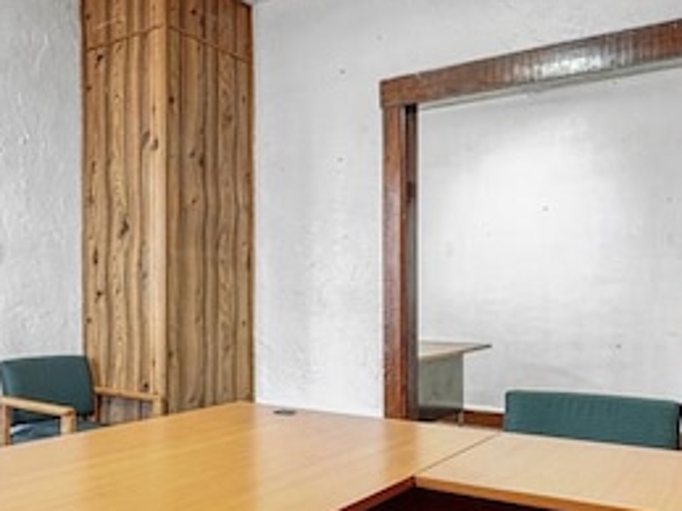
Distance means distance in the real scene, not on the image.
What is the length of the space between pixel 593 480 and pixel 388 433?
0.60 meters

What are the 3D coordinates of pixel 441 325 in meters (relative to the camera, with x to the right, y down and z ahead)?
(0.80, 0.62, 6.66)

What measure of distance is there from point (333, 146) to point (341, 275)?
66cm

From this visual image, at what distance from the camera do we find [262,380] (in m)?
4.11

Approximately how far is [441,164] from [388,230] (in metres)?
3.04

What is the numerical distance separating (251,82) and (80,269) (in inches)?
55.0

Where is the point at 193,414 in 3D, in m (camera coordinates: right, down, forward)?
(-0.47, 0.51, 2.31)

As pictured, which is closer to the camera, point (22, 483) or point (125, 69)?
point (22, 483)

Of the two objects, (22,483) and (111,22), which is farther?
(111,22)

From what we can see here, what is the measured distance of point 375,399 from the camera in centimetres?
376

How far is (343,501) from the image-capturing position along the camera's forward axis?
1378 mm

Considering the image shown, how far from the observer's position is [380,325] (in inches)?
149

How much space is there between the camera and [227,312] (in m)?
3.99

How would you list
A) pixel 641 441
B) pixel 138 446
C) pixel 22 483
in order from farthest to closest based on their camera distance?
pixel 641 441, pixel 138 446, pixel 22 483

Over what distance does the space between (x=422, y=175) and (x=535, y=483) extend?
17.3 feet

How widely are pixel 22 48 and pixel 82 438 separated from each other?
2.49 metres

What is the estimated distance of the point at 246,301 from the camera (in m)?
4.13

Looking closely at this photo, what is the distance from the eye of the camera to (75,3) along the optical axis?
3929 mm

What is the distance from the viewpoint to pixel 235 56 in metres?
4.14

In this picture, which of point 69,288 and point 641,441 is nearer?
point 641,441

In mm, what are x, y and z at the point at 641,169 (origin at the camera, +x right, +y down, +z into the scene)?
(2090, -576, 6042)

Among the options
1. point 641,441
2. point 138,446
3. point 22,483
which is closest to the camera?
point 22,483

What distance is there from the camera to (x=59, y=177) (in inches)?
149
